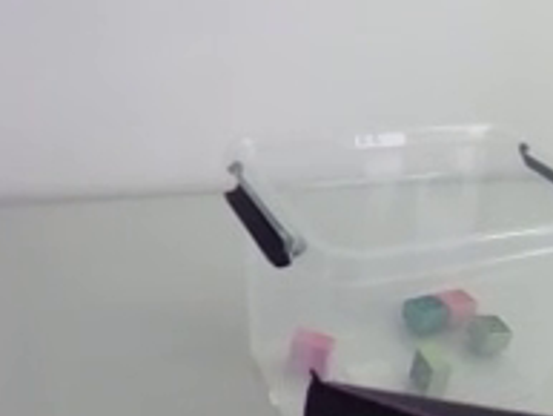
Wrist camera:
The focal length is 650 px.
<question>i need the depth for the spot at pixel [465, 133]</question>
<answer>57.0cm</answer>
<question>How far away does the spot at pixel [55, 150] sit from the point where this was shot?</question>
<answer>75.1cm</answer>
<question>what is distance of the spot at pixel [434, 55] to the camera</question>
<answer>83.4cm</answer>
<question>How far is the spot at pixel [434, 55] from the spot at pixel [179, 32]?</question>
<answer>33.9cm</answer>
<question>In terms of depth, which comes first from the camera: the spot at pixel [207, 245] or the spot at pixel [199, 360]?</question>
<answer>the spot at pixel [199, 360]</answer>
